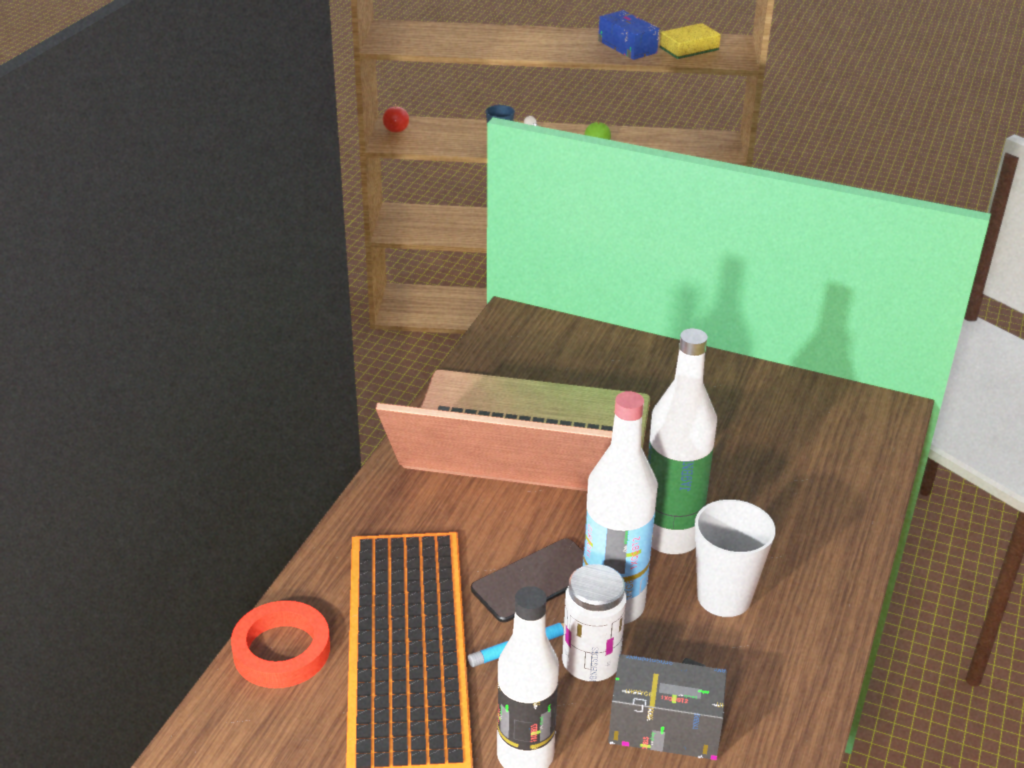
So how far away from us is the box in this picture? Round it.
5 feet

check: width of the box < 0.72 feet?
Yes

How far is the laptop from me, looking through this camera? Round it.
5 feet

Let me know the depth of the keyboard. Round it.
5 feet

